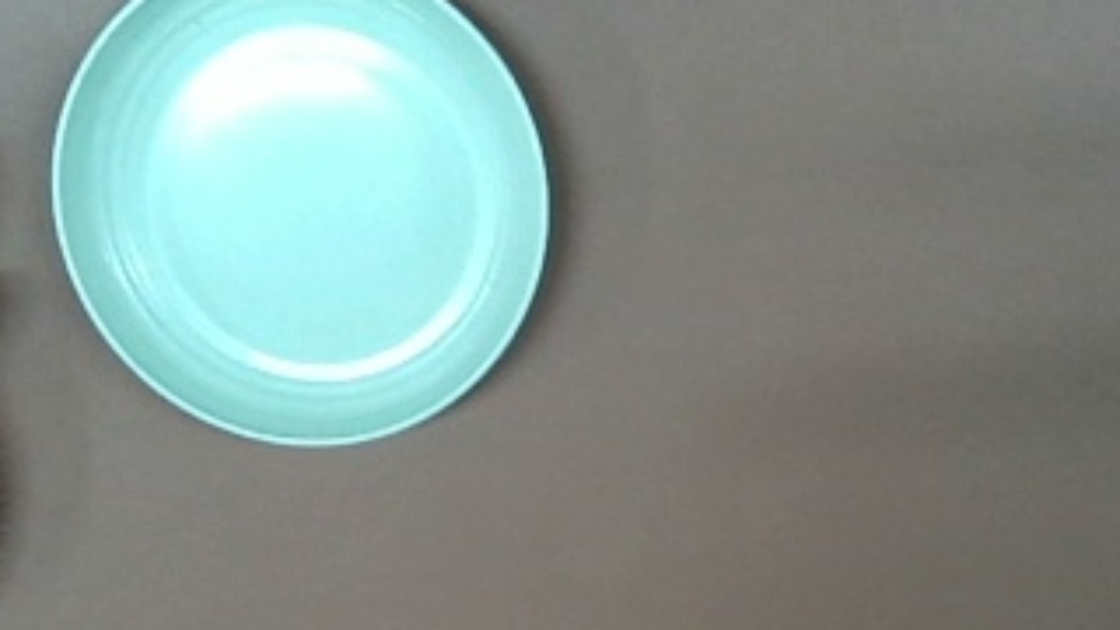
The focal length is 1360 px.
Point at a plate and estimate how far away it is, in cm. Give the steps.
Position in the image: (302, 173)
Edges: (54, 194), (547, 194)
Size in the image = 547 - 54 = 493 px
Real size: about 19.8 cm
Distance from the camera = focal length * real size / size in the image = 1360 * 19.8 / 493 = 54.6 cm
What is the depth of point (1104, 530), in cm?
60.2
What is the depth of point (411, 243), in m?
0.562
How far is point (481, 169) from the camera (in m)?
0.550
